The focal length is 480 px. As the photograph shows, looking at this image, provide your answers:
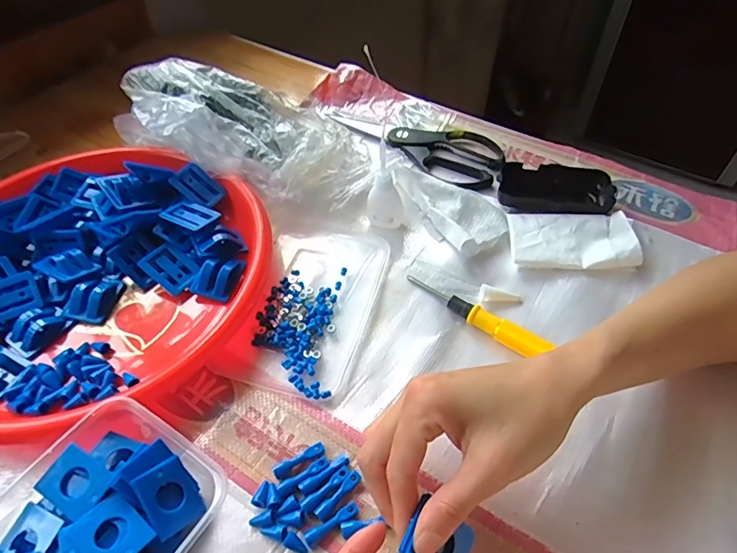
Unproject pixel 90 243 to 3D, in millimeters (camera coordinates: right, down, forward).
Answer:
(-253, -30, 448)

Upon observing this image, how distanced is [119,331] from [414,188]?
0.299 m

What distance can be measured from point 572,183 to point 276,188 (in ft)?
0.989

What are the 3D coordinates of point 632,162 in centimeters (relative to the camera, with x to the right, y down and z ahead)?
(98.2, -42.2, 174.1)

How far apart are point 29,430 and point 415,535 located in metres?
0.266

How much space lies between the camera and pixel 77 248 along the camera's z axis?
17.51 inches

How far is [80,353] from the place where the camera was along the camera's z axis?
387mm

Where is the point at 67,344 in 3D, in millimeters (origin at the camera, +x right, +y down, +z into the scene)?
(-245, 55, 401)

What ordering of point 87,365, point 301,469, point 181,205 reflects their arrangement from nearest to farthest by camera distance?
point 301,469 < point 87,365 < point 181,205

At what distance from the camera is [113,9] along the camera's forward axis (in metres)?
0.691

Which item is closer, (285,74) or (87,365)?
(87,365)

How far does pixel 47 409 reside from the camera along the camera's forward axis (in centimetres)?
35.9

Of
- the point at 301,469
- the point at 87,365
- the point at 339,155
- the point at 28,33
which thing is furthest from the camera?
the point at 28,33

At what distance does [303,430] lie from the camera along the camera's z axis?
1.154 feet

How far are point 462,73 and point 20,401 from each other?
61.80 inches

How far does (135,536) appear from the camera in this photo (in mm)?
289

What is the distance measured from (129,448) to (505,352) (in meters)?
0.283

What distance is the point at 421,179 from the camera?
19.16 inches

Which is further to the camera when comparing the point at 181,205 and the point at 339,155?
the point at 339,155

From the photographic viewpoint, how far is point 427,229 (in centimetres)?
47.6

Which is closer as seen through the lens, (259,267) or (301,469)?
(301,469)

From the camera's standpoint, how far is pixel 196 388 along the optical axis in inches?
14.85

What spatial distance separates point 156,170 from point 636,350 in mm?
427
